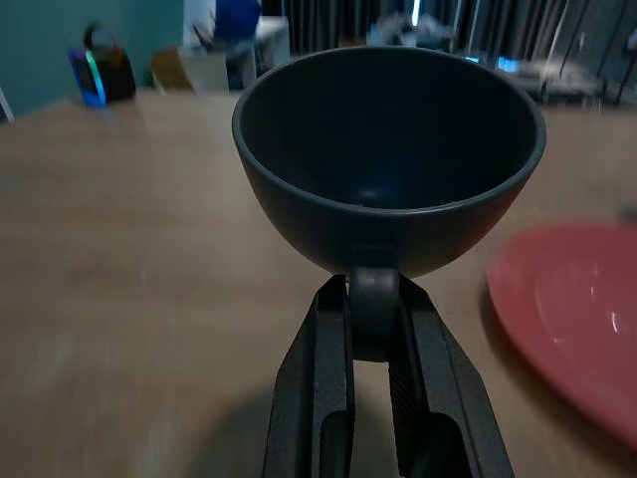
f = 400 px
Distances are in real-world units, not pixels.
How far apart, point to point, are the point at x=186, y=331 and the point at x=318, y=151? 13.5 centimeters
Distance of the point at x=217, y=384 relative to the point at x=242, y=428? 2.8 centimeters
Please tell me whether the point at x=217, y=384 or the point at x=191, y=288 is farther from the camera. the point at x=191, y=288
I need to know which is nearer the camera, the point at x=318, y=151 or the point at x=242, y=428. the point at x=318, y=151
What distance is the point at x=186, y=331 from the camera at? 22.7 centimeters
